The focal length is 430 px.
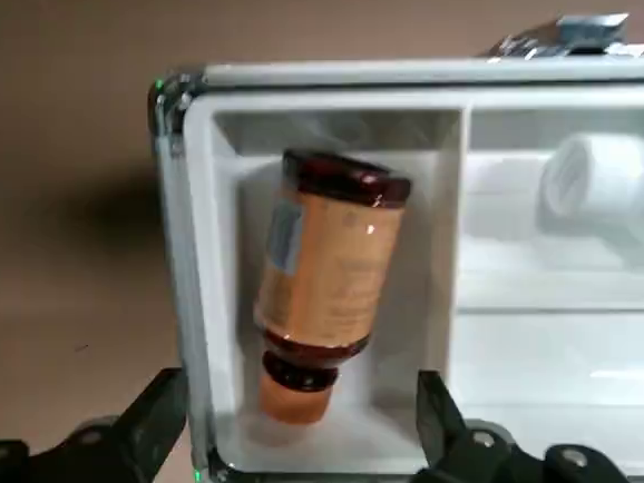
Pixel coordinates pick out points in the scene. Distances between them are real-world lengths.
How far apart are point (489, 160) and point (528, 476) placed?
11.0cm

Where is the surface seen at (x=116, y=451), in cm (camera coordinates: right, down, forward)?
(-4.5, 4.6, 9.5)

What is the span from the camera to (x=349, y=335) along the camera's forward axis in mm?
145

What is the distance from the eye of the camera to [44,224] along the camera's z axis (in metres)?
0.26

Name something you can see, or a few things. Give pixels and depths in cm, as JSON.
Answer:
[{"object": "iodophor", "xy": [331, 267], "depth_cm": 13.5}]

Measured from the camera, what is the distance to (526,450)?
168mm

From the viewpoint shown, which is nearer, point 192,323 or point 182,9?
point 192,323

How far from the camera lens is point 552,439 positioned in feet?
0.57

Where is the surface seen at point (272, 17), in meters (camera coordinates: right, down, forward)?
(-0.026, -0.119, 0.227)

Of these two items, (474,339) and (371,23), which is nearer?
(474,339)

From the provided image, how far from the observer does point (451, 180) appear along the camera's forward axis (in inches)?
5.57

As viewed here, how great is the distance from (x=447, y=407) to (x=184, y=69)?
0.12 m

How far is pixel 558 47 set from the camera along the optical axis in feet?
0.39

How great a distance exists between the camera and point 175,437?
0.13m

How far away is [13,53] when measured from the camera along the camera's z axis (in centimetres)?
23.8

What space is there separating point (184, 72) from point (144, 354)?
219mm

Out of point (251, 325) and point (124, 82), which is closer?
point (251, 325)

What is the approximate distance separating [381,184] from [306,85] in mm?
36
